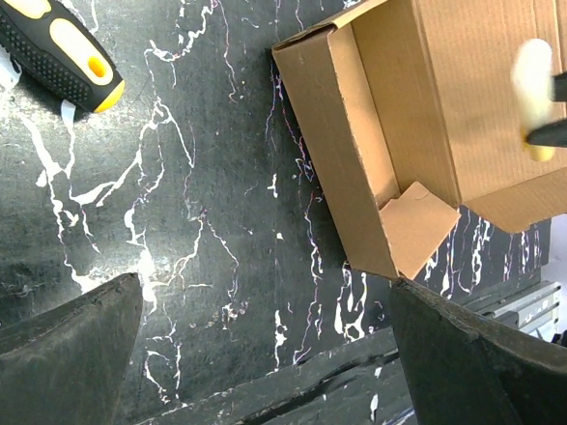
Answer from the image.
[request] Exercise: find the lateral displacement from the fingertips to the box at 396,70. Spell it out.
[reply] Right: ninety-eight millimetres.
[request] What is the remaining forward travel for the fingers to reach the black-and-yellow handle at 38,29? Spell it out.
[reply] Eighty-two millimetres.
[request] What's the horizontal offset of the black-and-yellow handle at 38,29 from the tool tip in this view? Spell it out.
[reply] Left: eighty-eight millimetres.
[request] Still short of the box at 396,70 after the jaws advance 100 millimetres straight ahead?
[reply] Yes.
